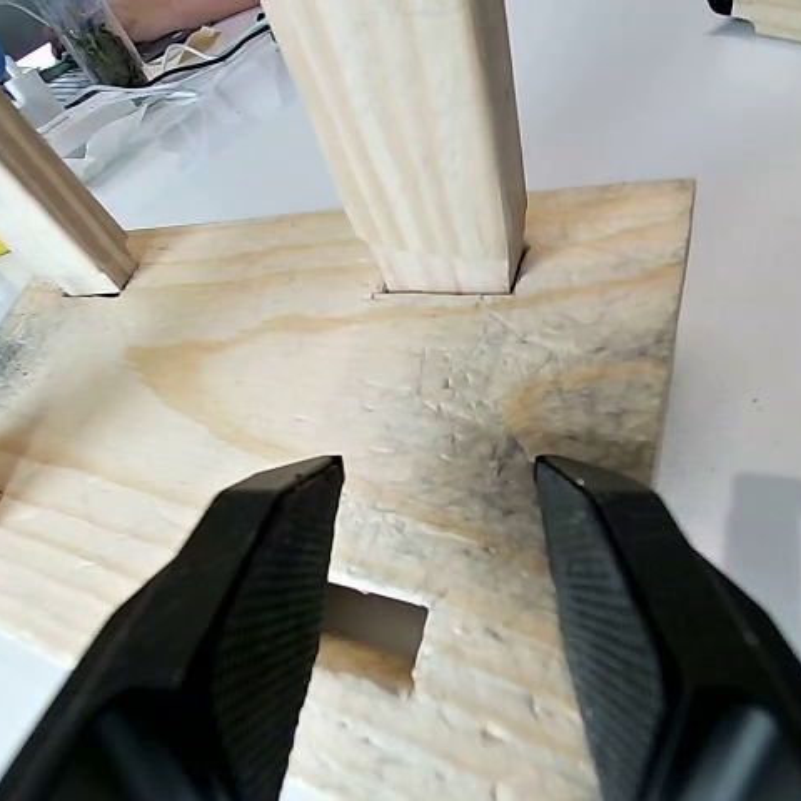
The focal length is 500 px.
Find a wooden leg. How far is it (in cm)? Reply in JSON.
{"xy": [406, 82], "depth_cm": 10.1}
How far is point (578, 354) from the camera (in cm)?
11.9
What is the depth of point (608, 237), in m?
0.133
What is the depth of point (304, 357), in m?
0.145
